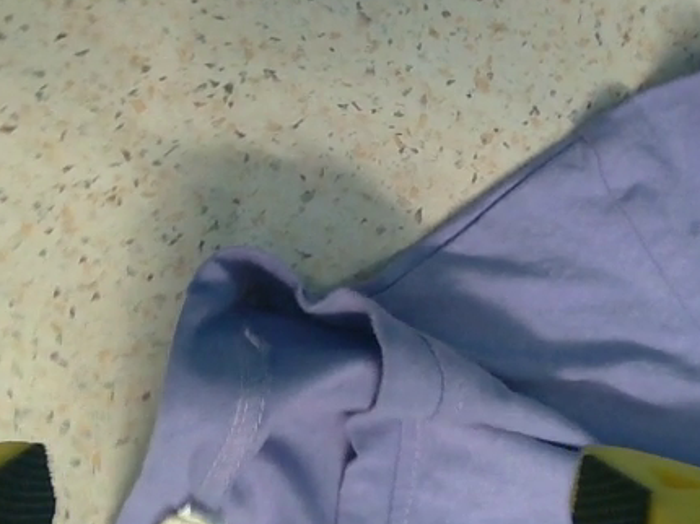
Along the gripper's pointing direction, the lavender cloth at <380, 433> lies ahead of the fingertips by 74 mm.
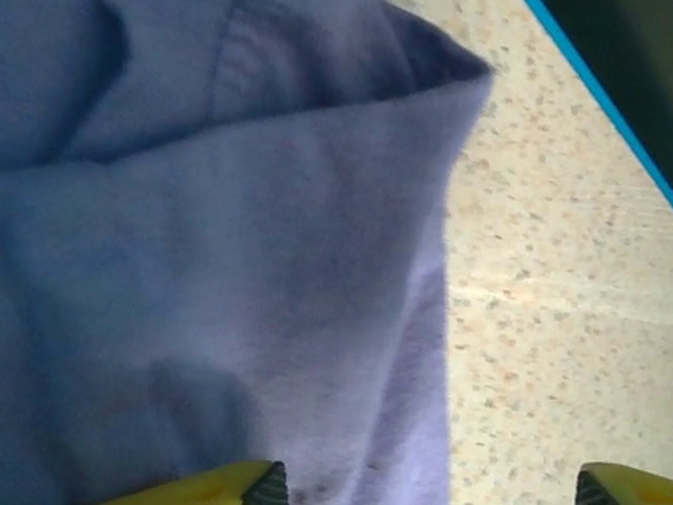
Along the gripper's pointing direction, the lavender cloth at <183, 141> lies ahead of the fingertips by 21 mm.
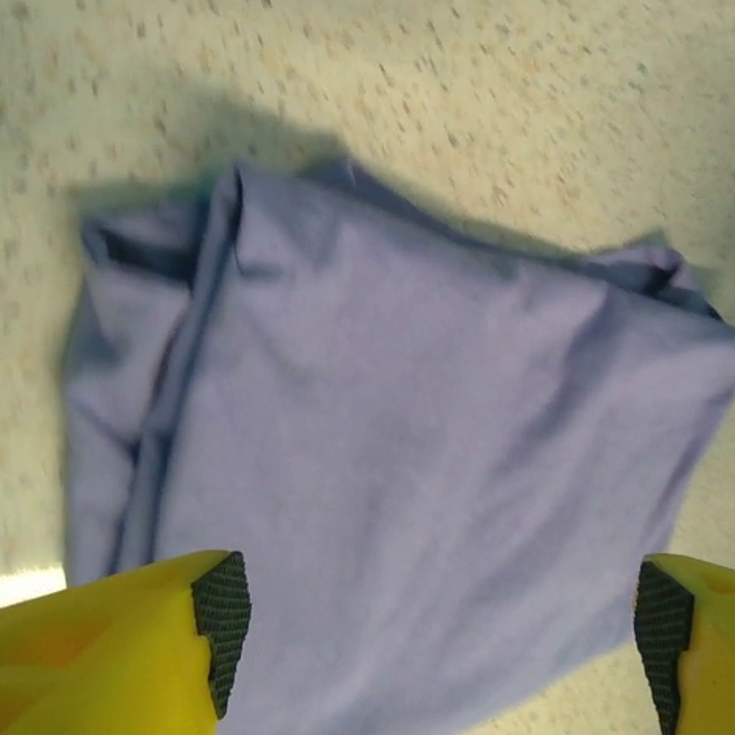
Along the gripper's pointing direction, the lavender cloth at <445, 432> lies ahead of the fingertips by 128 mm.
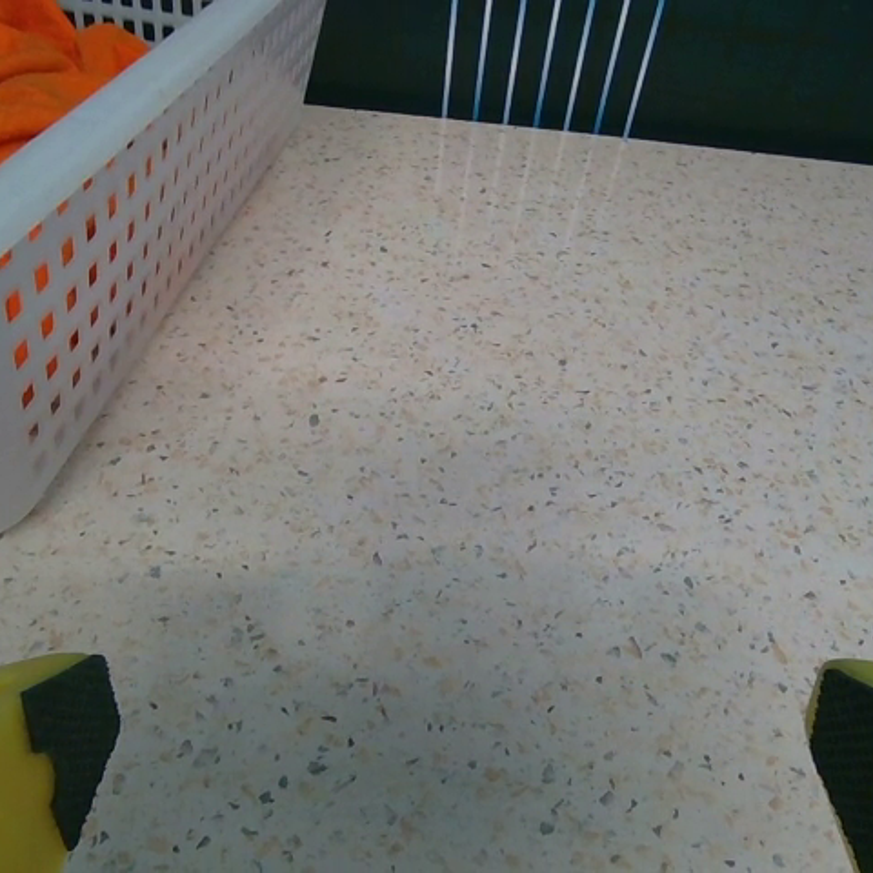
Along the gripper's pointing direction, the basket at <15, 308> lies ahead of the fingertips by 67 mm.
